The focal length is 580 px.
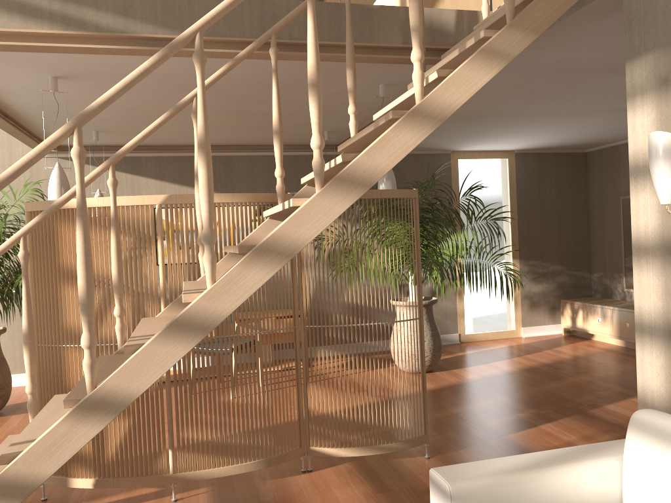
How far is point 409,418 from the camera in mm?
4357

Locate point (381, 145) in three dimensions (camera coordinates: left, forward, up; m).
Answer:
(-0.17, 2.23, 0.41)

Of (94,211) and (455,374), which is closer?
(94,211)

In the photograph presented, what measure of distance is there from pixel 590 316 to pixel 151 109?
5.43 meters

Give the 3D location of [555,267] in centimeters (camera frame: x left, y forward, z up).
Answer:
(-288, 761, -21)

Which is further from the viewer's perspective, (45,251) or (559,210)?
(559,210)

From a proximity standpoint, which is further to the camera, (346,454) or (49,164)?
(49,164)

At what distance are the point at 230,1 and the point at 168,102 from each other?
2.55 meters

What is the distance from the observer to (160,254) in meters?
3.08

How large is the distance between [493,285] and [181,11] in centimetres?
546

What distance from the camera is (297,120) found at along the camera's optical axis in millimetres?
5370

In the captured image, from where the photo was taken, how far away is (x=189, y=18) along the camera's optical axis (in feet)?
10.1

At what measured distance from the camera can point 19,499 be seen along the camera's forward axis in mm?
1928

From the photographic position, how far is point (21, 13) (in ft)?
9.47

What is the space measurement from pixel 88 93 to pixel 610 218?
20.3 feet

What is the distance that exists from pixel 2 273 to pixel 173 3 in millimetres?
3322

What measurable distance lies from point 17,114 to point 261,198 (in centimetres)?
264

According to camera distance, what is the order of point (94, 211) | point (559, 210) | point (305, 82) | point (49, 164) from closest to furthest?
1. point (94, 211)
2. point (305, 82)
3. point (49, 164)
4. point (559, 210)

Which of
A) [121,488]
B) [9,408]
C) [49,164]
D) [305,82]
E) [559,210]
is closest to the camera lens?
[121,488]

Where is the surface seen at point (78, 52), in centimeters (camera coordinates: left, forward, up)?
(134, 303, 104)

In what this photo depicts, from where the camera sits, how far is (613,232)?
731cm

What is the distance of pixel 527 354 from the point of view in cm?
641

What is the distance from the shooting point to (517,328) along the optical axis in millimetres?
7483
